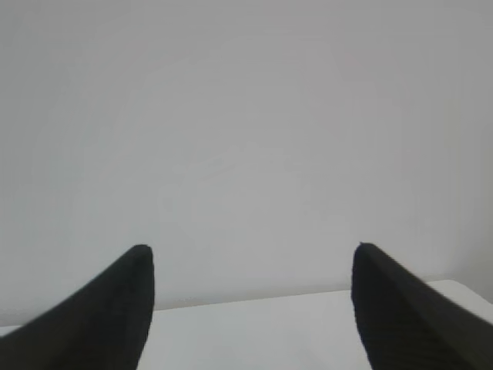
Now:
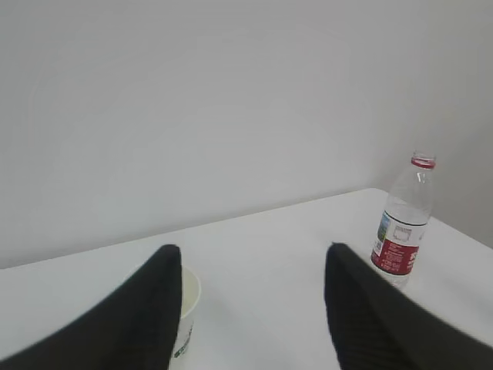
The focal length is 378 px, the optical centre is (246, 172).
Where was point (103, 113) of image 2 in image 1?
[136, 153]
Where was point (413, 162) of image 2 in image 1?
out of view
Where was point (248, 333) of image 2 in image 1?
out of view
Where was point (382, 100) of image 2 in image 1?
[479, 177]
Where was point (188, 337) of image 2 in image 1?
out of view
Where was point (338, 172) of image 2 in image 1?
[413, 259]
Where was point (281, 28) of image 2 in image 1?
[367, 76]
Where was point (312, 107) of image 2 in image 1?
[391, 175]
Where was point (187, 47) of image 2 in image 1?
[250, 85]
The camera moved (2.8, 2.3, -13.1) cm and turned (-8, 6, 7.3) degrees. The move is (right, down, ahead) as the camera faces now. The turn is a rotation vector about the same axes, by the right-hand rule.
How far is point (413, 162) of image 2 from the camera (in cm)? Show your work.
Same point in image 1: out of view, so can't triangulate
Depth by eye ≈ 51.9 cm
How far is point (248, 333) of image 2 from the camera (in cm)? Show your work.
Same point in image 1: out of view, so can't triangulate
Depth by eye ≈ 47.8 cm
